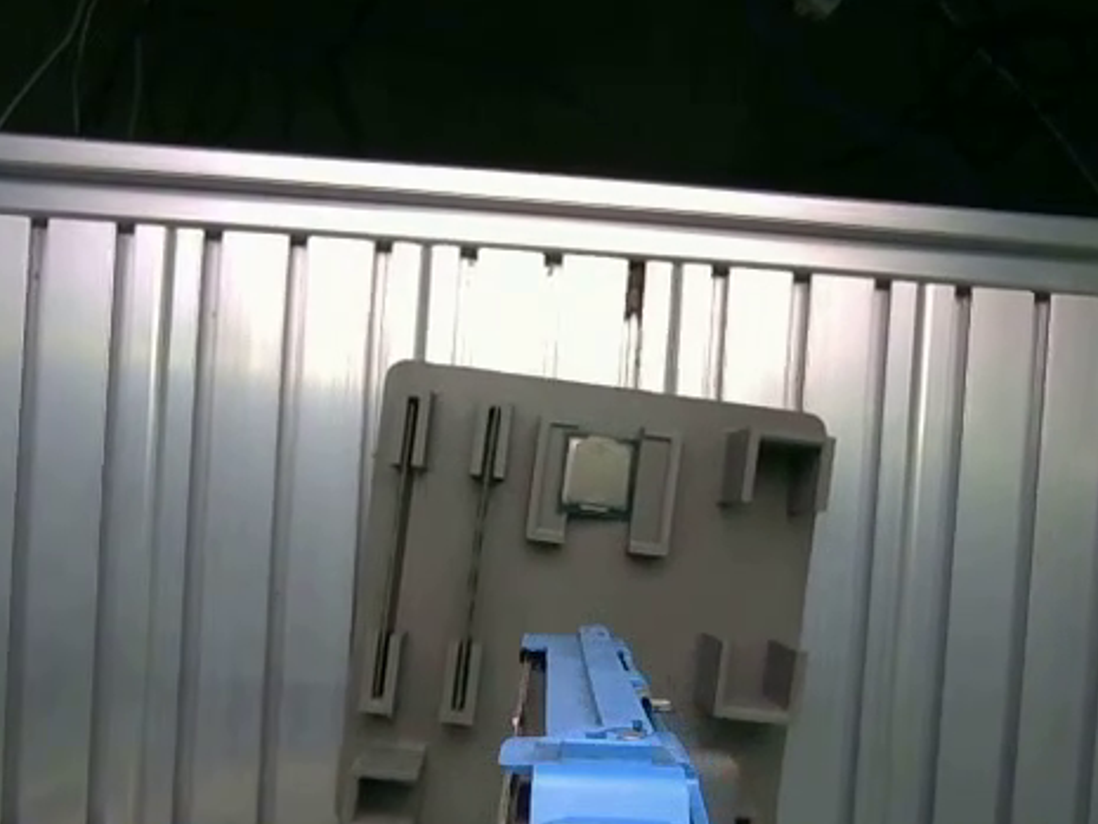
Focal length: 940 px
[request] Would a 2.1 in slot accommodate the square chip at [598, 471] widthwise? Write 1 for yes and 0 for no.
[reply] 1
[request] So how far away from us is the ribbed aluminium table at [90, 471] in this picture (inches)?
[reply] It's about 16.9 in away.
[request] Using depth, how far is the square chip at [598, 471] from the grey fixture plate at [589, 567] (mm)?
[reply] About 45 mm apart.
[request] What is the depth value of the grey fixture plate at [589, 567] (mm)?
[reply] I'd say 433 mm.
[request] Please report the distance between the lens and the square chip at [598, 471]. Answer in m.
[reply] Somewhere near 0.425 m.
